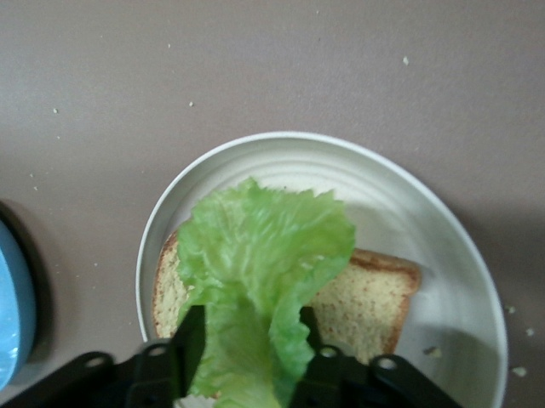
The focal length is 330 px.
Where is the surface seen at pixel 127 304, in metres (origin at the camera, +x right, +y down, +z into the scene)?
(-0.114, 0.077, 0.254)

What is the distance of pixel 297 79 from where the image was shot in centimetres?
18.3

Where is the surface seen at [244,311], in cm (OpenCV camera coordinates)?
(-1.3, 4.7, 14.5)

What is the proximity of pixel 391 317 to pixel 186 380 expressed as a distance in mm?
94

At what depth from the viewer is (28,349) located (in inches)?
11.67

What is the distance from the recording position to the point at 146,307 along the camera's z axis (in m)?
0.214

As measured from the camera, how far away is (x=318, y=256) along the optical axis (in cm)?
14.0

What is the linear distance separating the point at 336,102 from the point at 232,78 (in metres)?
0.067

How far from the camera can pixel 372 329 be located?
0.516ft

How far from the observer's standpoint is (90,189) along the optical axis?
0.259 meters

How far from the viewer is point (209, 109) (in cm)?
20.8

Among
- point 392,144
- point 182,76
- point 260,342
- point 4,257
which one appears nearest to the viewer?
point 260,342

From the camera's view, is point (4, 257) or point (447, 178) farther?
point (4, 257)

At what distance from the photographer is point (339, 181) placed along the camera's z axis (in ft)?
0.544

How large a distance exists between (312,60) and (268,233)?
10.0 cm

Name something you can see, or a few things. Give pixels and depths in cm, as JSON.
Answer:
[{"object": "bread slice", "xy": [358, 298], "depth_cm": 15.9}]

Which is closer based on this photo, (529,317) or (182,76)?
(529,317)

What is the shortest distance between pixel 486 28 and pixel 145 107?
0.202 m
